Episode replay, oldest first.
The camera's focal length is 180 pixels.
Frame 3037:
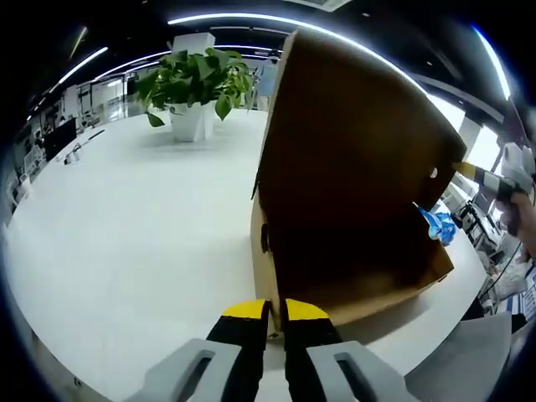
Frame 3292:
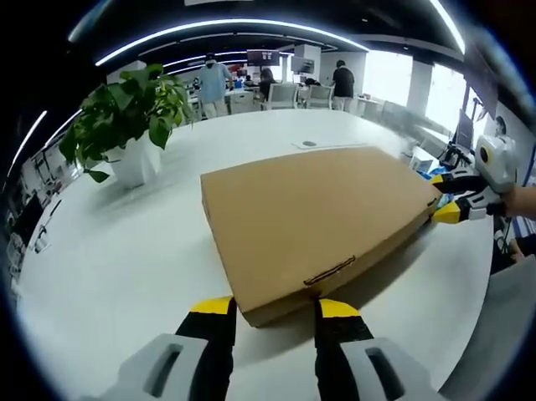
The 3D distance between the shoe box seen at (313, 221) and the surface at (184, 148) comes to 0.542 m.
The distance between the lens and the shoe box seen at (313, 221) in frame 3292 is 0.130 m.
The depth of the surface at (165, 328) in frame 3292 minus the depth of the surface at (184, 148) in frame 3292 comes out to -0.352 m.
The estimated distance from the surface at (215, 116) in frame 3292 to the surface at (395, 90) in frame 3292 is 4.347 m.
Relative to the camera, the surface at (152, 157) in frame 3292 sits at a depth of 0.348 m.
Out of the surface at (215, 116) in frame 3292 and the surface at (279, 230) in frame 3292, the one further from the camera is the surface at (215, 116) in frame 3292.
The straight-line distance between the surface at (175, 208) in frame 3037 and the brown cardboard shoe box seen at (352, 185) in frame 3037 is 0.274 m.
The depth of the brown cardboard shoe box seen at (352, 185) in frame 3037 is 0.213 m.
